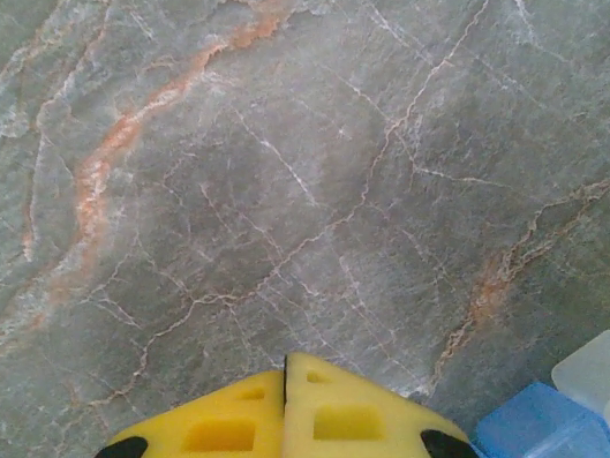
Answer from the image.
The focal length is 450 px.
(1) Can you tell me whether point (x=7, y=28) or point (x=579, y=212) is closer to the camera? Format: JSON
Solution: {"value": "point (x=7, y=28)"}
(2) I want to know how far point (x=121, y=239) is from the camera. In millimeters, please. Format: JSON
Solution: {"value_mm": 111}
(3) Depth to point (x=174, y=74), please. In millimeters, please. Format: JSON
Solution: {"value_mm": 109}
(4) How far does point (x=115, y=167) lie from the point of view of this shot? In millimeters, please. Format: JSON
Solution: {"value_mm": 109}
(5) Tell me how far into the scene point (x=435, y=83) sits, measured from the camera. In millimeters, please. Format: JSON
Solution: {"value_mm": 125}
(6) Tell me the distance from the viewpoint to point (x=84, y=284). In millimeters, please. Format: JSON
Solution: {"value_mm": 111}
(7) Roughly how far is point (x=174, y=74) from point (x=121, y=239) in the actual scene? In millimeters, please. Format: JSON
Solution: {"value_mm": 43}
